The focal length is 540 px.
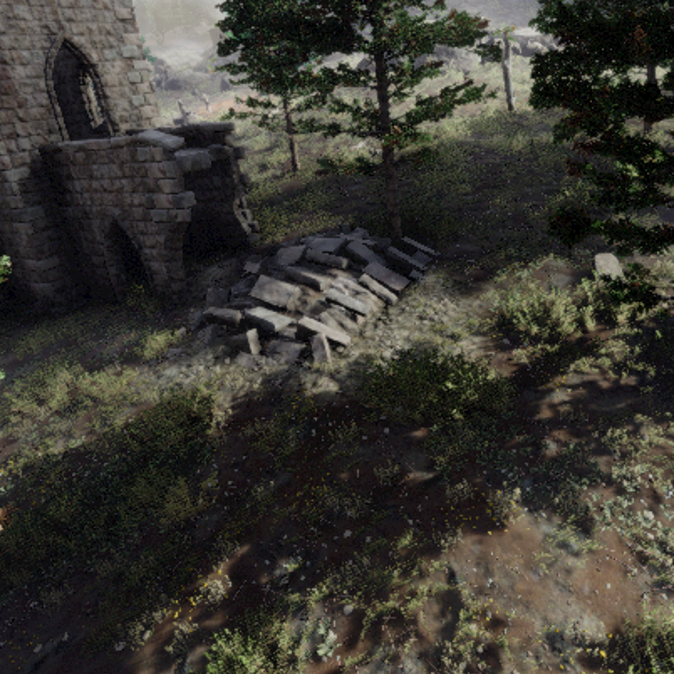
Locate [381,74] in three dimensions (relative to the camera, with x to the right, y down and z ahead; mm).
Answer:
(1160, -6822, 13072)

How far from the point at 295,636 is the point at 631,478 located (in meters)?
5.11

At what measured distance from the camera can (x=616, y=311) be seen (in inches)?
427

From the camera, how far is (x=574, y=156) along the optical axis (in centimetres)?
2058

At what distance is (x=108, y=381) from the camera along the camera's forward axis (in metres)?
13.4

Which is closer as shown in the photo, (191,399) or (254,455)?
(254,455)

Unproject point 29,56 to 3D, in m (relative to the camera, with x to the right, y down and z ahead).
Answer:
(-9.39, -8.65, 16.02)

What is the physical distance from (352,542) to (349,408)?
2.82m

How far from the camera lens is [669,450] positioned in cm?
820

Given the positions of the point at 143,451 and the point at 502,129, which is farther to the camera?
the point at 502,129

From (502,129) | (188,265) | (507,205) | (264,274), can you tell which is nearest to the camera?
(264,274)

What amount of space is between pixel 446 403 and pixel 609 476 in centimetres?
276

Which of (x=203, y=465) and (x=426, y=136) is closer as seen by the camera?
(x=203, y=465)

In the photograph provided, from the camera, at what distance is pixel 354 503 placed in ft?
28.5

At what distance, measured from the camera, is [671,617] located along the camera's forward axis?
6.04m

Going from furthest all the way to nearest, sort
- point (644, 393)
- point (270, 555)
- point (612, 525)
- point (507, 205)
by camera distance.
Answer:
point (507, 205) > point (644, 393) > point (270, 555) > point (612, 525)

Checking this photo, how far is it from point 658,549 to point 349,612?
403 cm

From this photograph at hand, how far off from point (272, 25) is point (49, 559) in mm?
11638

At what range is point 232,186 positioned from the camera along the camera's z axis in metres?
17.4

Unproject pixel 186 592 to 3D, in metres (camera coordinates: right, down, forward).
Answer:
(-2.06, 3.49, 8.22)

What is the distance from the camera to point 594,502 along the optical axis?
7709 millimetres

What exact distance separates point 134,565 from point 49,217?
1275 cm

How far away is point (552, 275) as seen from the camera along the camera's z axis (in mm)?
12615
